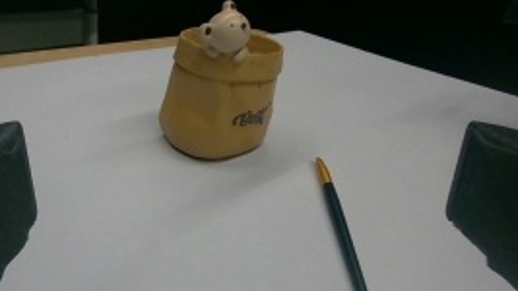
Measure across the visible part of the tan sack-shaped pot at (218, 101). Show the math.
Physical size ~ 7.7 cm
Edge pixels: (169, 80), (273, 105)
Size in the image = sqrt((273 - 169)**2 + (105 - 80)**2) = 107 px
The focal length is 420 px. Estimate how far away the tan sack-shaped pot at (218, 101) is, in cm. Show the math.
Depth = focal length * physical size / size in the image = 420 * 7.7 / 107 = 30.2 cm
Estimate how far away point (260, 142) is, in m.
0.33
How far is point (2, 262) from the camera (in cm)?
7.0
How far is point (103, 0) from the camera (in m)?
2.14
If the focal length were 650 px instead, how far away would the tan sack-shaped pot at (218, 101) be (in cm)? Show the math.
Depth = focal length * physical size / size in the image = 650 * 7.7 / 107 = 46.8 cm
